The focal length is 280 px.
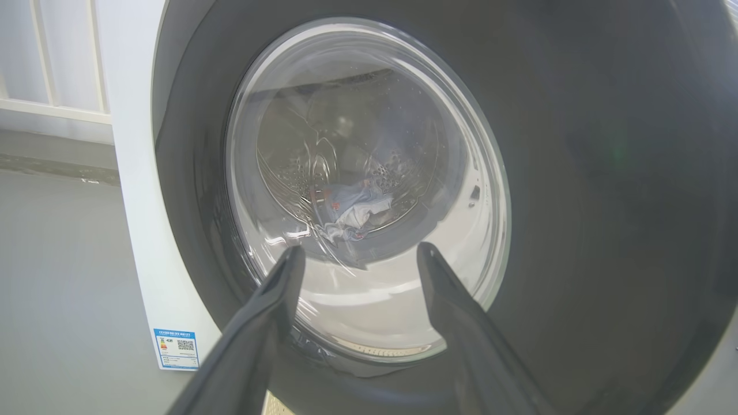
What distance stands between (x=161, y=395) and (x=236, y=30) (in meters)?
0.602

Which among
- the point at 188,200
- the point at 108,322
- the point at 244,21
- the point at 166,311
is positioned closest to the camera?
the point at 244,21

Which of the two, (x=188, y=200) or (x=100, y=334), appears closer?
(x=188, y=200)

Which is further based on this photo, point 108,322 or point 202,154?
point 108,322

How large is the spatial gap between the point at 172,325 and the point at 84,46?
0.944 metres

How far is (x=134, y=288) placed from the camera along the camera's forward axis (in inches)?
25.87

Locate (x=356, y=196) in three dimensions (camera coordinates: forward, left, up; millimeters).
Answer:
(475, 22, 8)

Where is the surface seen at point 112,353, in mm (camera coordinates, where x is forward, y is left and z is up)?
(517, 500, -294)

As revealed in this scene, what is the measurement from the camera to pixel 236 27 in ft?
0.859

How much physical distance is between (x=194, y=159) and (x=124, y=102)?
4.03 inches

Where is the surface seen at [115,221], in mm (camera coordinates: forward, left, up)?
(849, 796, -62)

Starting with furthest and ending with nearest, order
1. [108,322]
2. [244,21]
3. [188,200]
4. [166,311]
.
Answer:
[108,322], [166,311], [188,200], [244,21]

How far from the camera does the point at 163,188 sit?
323mm

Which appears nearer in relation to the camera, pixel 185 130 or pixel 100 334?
pixel 185 130

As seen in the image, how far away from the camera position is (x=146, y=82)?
11.78 inches

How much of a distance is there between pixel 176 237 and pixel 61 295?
54.6cm

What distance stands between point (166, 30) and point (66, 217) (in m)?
0.950

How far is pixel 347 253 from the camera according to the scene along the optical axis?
45.2 centimetres

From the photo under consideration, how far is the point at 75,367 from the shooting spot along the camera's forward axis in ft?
1.563

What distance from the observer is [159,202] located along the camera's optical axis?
1.175ft

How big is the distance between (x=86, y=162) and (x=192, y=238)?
0.966m

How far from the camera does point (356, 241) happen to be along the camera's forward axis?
0.478 metres

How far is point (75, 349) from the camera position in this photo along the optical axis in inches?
19.78
